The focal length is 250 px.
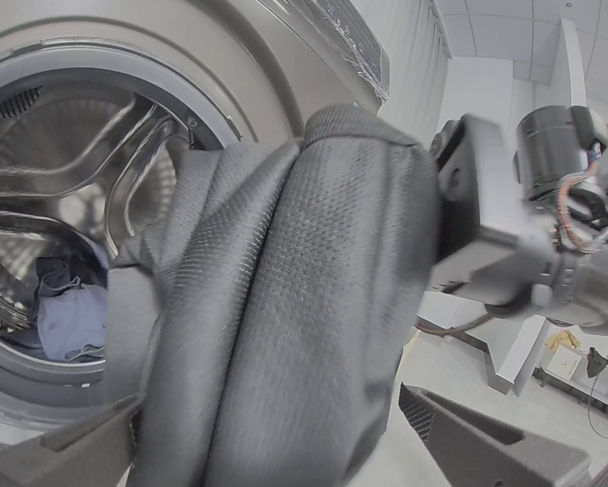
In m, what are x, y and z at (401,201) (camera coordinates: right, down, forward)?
(0.032, -0.014, 0.078)

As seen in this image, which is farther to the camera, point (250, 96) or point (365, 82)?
point (365, 82)

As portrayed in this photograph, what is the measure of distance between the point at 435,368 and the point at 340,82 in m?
1.609

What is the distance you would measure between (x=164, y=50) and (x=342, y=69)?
200 mm

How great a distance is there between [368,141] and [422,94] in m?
2.352

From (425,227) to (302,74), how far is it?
222 millimetres

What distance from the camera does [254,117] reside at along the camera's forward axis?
8.35 inches

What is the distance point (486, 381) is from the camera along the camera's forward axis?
4.294ft

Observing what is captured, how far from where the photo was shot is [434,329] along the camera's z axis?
82.81 inches

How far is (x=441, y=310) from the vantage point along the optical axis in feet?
7.011

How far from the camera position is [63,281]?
0.301 metres

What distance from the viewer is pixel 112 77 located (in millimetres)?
120

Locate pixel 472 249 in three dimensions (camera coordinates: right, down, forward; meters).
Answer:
(0.051, 0.001, 0.068)

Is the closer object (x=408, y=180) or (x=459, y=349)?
(x=408, y=180)

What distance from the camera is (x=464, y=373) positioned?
1356 mm

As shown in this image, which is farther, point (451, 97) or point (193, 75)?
point (451, 97)

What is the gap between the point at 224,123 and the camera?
0.613ft
